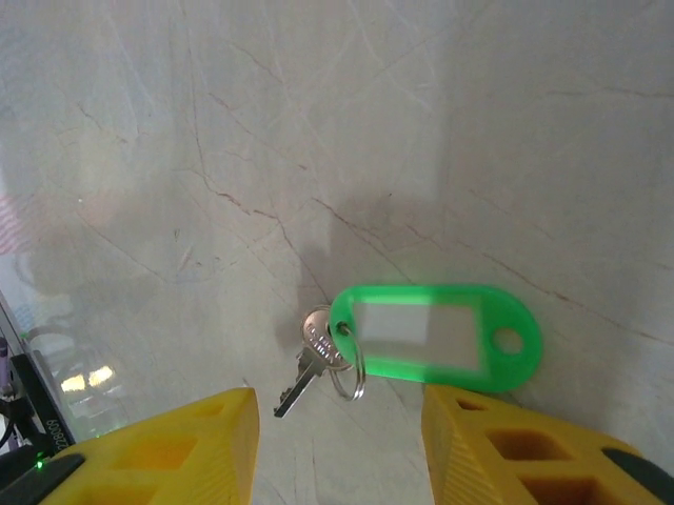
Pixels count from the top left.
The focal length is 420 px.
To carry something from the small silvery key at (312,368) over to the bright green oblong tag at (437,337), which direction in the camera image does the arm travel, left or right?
Right.
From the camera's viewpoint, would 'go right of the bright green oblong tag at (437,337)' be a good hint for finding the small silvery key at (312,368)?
No.
